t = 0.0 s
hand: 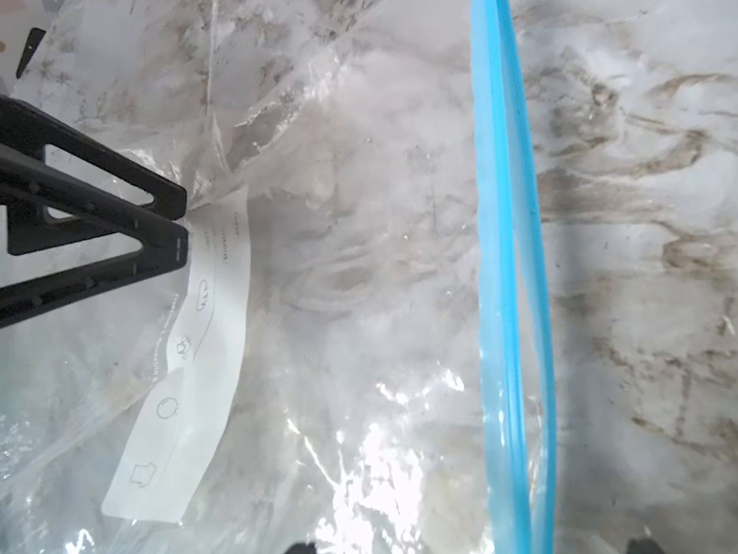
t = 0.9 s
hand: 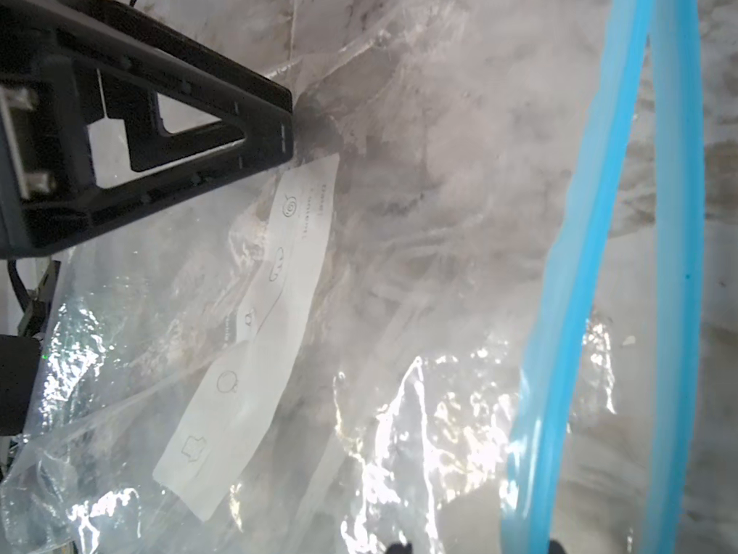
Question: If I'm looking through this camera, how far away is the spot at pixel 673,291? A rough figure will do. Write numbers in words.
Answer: eleven centimetres

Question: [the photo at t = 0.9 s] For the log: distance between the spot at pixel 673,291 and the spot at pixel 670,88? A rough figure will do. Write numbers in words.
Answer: five centimetres

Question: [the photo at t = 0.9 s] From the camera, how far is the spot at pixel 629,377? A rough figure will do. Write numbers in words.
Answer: eleven centimetres

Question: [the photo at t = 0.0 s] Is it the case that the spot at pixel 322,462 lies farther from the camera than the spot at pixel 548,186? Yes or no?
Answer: yes

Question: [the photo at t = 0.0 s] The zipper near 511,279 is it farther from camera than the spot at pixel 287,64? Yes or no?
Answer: no

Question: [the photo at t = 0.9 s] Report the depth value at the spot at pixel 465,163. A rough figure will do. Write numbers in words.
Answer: seventeen centimetres

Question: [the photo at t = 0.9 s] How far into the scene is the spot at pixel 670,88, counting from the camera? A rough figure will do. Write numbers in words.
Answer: twelve centimetres

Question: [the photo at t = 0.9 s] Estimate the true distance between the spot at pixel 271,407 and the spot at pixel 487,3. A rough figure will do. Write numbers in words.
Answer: seventeen centimetres

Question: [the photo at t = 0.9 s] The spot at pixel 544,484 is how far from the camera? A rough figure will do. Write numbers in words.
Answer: twelve centimetres

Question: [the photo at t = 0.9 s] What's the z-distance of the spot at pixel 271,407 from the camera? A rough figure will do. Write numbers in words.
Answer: twenty-two centimetres

